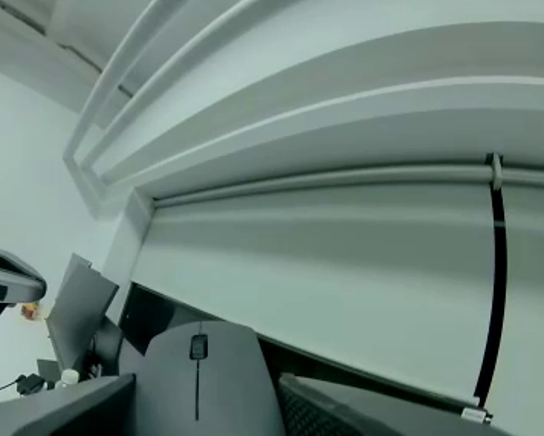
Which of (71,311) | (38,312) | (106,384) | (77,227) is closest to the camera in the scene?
(106,384)

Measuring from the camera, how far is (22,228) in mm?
1179

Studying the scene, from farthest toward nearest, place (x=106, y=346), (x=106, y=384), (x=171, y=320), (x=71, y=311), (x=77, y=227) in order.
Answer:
(x=77, y=227) > (x=106, y=346) > (x=71, y=311) > (x=171, y=320) > (x=106, y=384)

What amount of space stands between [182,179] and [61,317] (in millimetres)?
880

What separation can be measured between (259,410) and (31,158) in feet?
7.800

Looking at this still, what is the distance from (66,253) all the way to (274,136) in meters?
1.966

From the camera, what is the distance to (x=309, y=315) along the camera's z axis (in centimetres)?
66.4

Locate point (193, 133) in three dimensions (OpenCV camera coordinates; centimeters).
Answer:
(-37.8, -43.8, 112.0)

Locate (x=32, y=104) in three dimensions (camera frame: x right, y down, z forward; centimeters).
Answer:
(-195.4, -113.6, 129.4)

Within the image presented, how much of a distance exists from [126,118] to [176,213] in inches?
24.38

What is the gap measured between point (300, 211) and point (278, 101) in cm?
41.5

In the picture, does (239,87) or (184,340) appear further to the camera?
(239,87)

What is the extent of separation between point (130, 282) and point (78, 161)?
4.353 ft

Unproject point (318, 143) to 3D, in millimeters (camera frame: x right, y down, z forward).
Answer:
(150, -236, 754)

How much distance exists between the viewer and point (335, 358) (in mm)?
570

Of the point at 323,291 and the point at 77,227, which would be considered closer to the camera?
the point at 323,291

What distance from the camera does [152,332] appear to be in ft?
1.203

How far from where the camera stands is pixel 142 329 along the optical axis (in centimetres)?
38.3

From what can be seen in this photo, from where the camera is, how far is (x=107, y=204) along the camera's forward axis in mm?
1640

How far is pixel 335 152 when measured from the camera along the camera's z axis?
770mm

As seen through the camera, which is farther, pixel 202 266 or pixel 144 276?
pixel 144 276

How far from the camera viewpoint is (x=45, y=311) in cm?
91.6

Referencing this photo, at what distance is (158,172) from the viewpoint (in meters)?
1.250
